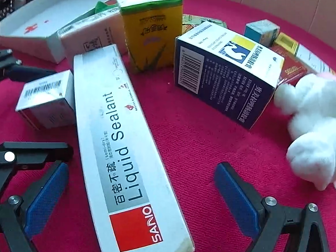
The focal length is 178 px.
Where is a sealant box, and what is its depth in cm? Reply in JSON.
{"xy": [120, 146], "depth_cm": 9.9}
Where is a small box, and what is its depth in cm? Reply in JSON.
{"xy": [45, 100], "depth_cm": 12.3}
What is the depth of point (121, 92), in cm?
12.2
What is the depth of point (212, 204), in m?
0.100
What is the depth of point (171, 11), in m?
0.126
